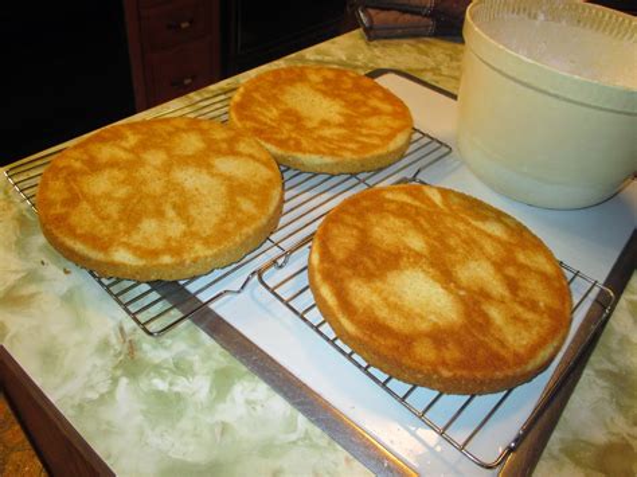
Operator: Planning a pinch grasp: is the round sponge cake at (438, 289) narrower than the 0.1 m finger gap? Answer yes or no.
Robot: No
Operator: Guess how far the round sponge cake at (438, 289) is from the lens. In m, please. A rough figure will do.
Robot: Roughly 0.63 m
